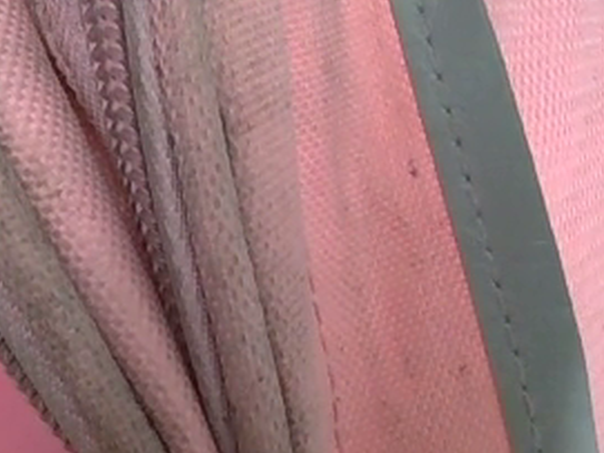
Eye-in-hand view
sensor-to-point at column 159, row 331 distance: 6.6 cm
the point at column 493, row 425 range from camera: 11.9 cm
camera depth of the point at column 90, row 110: 6.7 cm
range to the point at column 190, row 90: 6.7 cm
the point at column 148, row 427 distance from the point at column 493, row 425: 6.6 cm
measured depth of the point at column 244, row 342: 6.8 cm
the point at column 79, row 105 depth (from camera): 6.7 cm
